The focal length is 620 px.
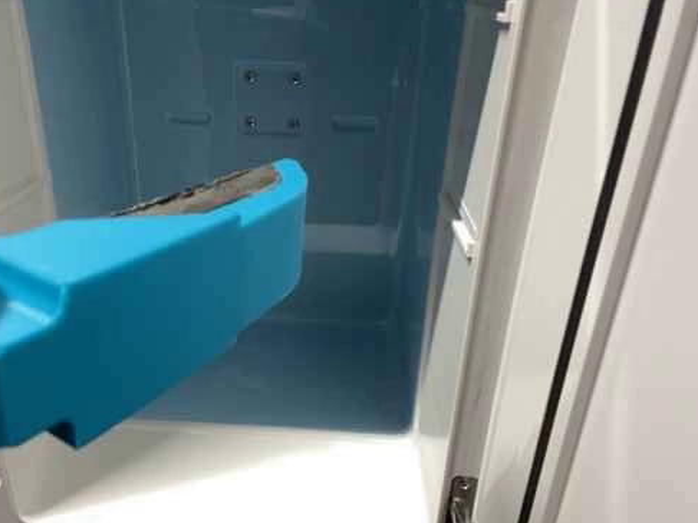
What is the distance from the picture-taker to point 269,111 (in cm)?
35.6

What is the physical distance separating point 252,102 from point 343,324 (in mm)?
172

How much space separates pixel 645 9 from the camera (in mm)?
164

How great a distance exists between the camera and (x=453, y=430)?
293 millimetres

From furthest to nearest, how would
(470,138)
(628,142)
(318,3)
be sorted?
(318,3) > (470,138) > (628,142)

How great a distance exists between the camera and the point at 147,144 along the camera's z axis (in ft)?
1.19

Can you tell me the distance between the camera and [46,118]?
296 millimetres

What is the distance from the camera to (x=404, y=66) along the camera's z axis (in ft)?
1.13

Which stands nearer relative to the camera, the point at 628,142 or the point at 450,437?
the point at 628,142

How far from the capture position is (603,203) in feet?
0.62

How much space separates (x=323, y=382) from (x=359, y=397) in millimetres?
27

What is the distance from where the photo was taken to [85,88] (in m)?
0.32

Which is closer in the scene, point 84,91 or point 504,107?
point 504,107

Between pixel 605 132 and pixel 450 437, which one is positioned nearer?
pixel 605 132

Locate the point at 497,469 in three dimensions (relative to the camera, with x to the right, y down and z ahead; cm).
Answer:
(6.3, 8.9, 27.5)

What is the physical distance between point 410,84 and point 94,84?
6.73 inches

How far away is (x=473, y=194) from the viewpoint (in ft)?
0.81

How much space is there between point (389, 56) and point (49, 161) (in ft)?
0.61

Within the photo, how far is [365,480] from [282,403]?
8.0 cm

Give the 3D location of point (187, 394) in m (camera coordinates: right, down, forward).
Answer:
(-0.105, 0.087, 0.401)

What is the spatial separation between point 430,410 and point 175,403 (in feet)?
0.55

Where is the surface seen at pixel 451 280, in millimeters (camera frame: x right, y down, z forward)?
(44, 8, 277)

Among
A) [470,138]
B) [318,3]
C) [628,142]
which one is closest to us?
[628,142]
